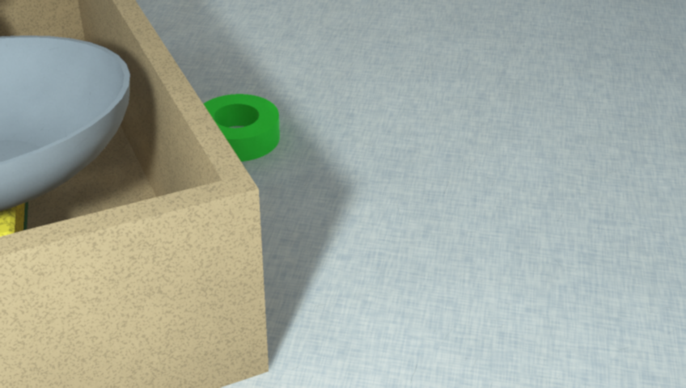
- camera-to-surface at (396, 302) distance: 20.8in
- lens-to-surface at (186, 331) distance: 17.5in
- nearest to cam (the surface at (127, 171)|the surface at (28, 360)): the surface at (28, 360)
